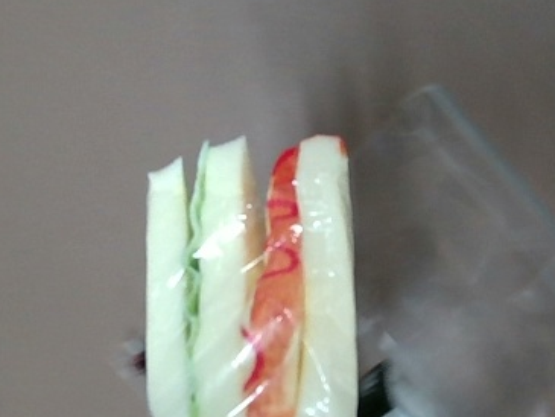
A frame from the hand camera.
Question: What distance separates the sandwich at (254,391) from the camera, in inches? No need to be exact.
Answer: It's roughly 4in from the lens.

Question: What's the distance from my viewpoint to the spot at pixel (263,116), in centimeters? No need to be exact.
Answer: 37cm from the camera.

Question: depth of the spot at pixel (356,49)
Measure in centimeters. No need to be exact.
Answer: The camera is 35cm from the spot at pixel (356,49).

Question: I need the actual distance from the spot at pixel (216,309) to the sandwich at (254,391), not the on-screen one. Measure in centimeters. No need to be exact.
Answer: Just about 2cm.

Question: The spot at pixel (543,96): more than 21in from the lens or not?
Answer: No

